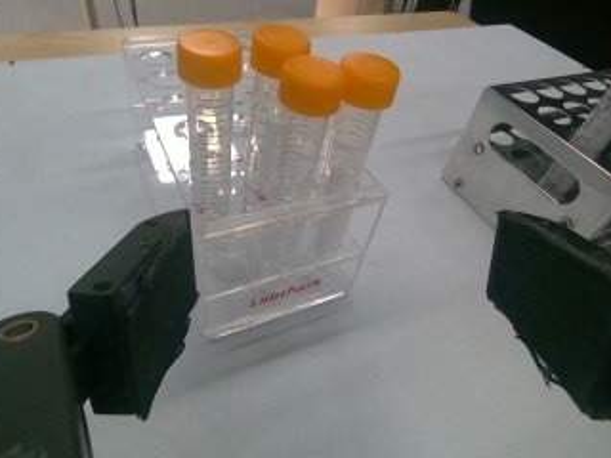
**Does the orange cap near (209, 48) surpass 0.009 metres in width?
A: No
B: Yes**
B: Yes

